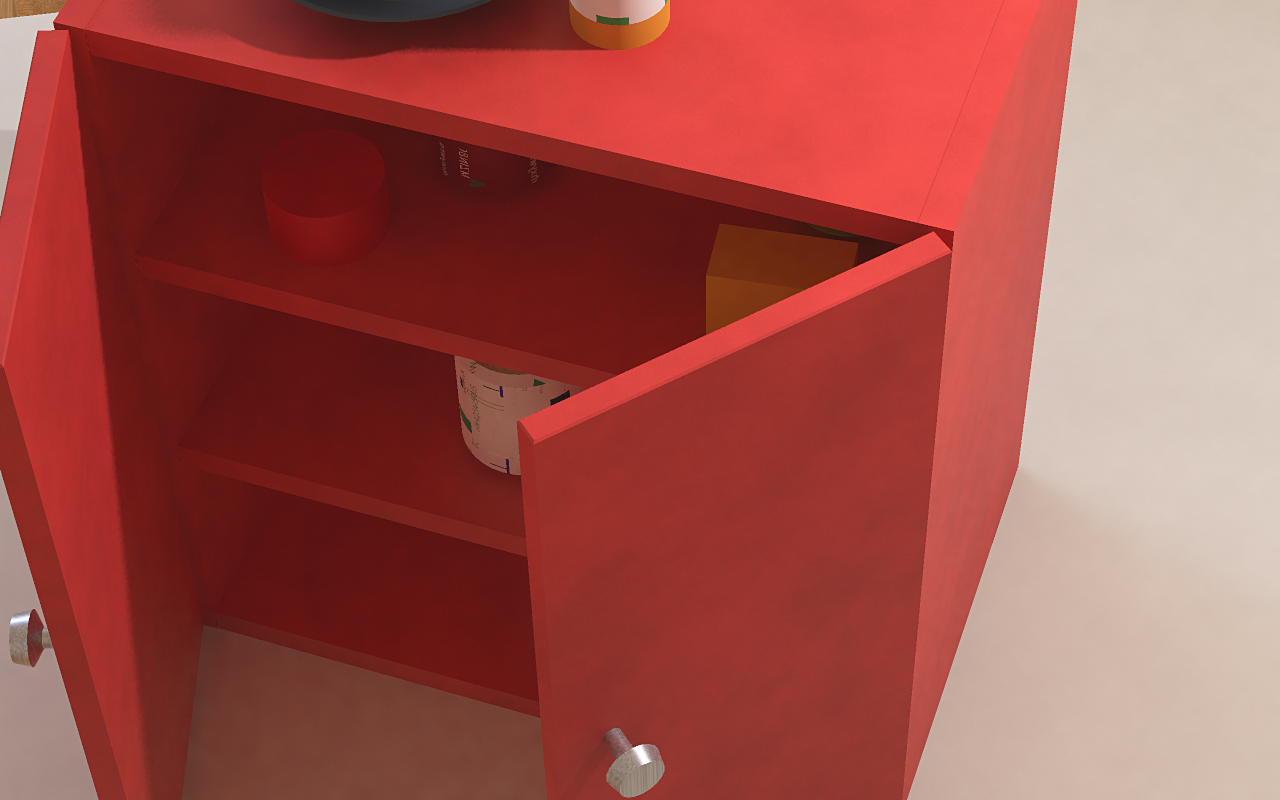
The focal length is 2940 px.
Prompt: Pixel <219, 739> and pixel <786, 276>: which is further from the camera?
a: pixel <786, 276> b: pixel <219, 739>
Response: b

Prompt: What's the distance between pixel <253, 246> and pixel <856, 781>?
a: 41 centimetres b: 166 centimetres c: 21 centimetres d: 83 centimetres
Response: a

Prompt: If I'm looking through this camera, how far away is pixel <253, 246>?
a: 1519 centimetres b: 145 centimetres c: 317 centimetres d: 694 centimetres
Response: b

Prompt: How far off is pixel <160, 789> from whoever took this picture?
a: 260 centimetres b: 93 centimetres c: 155 centimetres d: 436 centimetres
Response: c

Prompt: Tell me the distance from the viewpoint to pixel <382, 548>.
a: 99 centimetres b: 58 centimetres c: 293 centimetres d: 171 centimetres
Response: d

